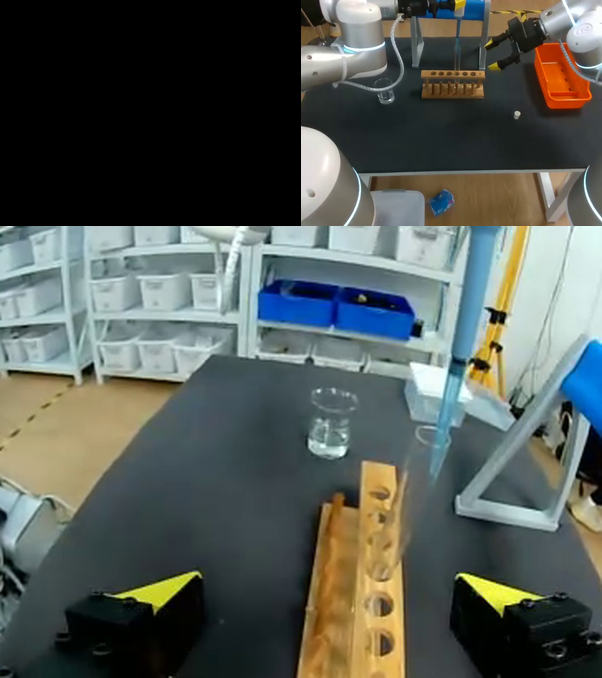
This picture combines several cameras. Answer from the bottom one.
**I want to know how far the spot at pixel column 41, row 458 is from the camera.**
approximately 1.560m

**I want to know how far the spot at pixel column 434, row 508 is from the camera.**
approximately 0.429m

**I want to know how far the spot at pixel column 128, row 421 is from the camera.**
approximately 1.895m

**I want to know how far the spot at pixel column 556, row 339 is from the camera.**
approximately 2.021m

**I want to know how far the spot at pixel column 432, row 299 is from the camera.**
approximately 2.121m

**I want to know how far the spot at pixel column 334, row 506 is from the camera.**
approximately 0.332m

